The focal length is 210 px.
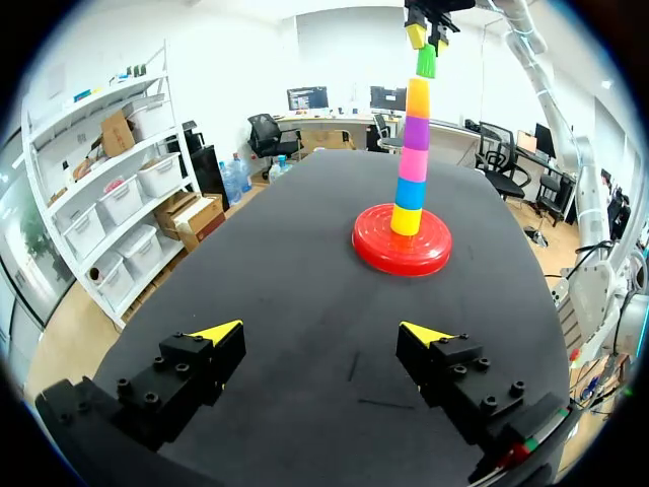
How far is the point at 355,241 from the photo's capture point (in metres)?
0.346

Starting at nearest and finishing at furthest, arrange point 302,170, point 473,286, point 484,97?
point 473,286 < point 302,170 < point 484,97

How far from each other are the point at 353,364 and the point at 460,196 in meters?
0.530

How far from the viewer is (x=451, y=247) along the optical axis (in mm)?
342

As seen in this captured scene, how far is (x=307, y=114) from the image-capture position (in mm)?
2331

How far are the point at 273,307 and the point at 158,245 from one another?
1520 millimetres

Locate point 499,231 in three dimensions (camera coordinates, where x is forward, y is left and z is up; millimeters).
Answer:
(370, -377, 36)

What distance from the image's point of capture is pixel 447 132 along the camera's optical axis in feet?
6.305

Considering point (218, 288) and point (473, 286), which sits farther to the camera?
point (218, 288)

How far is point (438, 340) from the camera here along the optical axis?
0.268 ft

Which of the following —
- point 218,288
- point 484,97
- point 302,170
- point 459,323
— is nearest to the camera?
point 459,323

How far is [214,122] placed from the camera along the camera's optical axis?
1805 mm

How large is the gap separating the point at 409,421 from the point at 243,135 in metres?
2.890

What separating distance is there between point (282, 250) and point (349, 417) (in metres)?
0.276

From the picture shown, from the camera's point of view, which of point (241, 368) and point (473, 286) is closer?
point (241, 368)

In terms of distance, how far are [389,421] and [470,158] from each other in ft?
9.017

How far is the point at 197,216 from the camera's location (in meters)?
1.228

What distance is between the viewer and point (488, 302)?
238 millimetres

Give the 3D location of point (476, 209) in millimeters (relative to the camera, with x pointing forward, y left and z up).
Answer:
(450, -371, 98)

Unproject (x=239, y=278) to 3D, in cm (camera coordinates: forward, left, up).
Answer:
(30.8, 14.2, -4.7)

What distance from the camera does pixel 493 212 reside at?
438mm

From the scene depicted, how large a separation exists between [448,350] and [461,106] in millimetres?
2938

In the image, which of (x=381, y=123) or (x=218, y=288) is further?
(x=381, y=123)
